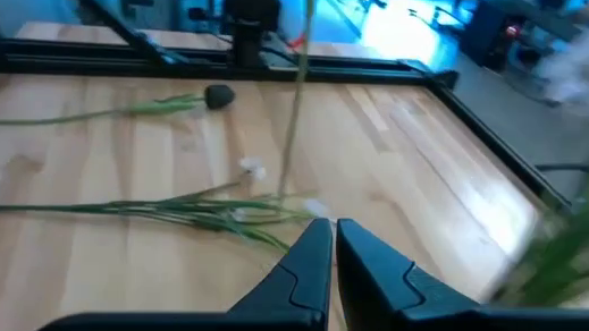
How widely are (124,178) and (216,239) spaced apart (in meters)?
0.131

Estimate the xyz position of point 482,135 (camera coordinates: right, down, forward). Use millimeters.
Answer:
(319, -51, 613)

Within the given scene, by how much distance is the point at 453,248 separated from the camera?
0.412 meters

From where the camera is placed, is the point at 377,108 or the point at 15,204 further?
the point at 377,108

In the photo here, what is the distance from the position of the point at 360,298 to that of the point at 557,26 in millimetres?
3773

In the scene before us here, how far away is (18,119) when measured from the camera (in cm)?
45.0

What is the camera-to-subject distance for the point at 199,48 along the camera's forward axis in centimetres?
67.1

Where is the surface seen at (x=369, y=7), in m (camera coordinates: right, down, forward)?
(0.832, -1.747, 4.084)

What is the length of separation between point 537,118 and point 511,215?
272.7cm

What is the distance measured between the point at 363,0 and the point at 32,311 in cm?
448.4

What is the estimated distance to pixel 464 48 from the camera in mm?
3501

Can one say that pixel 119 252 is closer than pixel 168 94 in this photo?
Yes

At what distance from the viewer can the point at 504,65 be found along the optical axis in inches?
132.95

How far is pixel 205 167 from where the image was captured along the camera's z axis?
0.443 meters

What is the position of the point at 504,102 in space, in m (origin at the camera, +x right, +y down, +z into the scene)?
(1.630, -0.488, 2.810)

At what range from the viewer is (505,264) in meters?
0.407

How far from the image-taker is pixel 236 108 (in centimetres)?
55.5

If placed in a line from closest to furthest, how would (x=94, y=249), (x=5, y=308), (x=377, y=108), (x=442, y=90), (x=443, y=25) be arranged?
(x=5, y=308), (x=94, y=249), (x=377, y=108), (x=442, y=90), (x=443, y=25)

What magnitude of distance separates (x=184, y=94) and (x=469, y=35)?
3.579 meters

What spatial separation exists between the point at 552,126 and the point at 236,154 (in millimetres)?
2934

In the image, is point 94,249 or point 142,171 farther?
point 142,171

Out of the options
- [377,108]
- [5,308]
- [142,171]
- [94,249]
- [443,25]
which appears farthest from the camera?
[443,25]

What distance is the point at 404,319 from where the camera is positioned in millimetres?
57
